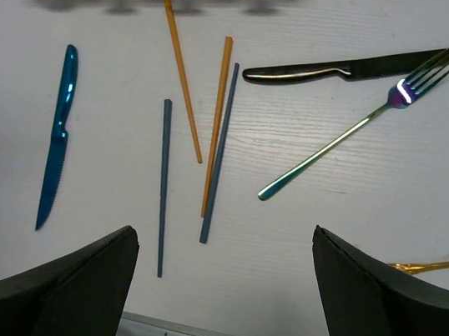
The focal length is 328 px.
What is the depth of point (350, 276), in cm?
10.1
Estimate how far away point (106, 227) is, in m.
0.358
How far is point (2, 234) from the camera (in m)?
0.384
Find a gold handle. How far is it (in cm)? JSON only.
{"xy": [446, 262], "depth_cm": 29.1}
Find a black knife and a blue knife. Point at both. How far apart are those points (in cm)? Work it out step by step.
Black knife: at (355, 69), depth ≈ 31.3 cm
Blue knife: at (57, 136), depth ≈ 37.2 cm
Offset across the image ≈ 32.5 cm
Depth offset = 37.2 - 31.3 = 5.9 cm
Total distance = √(offset across the image² + depth offset²) = √(32.5² + 5.9²) = 33.0 cm
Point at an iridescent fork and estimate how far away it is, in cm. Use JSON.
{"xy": [338, 140], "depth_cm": 31.3}
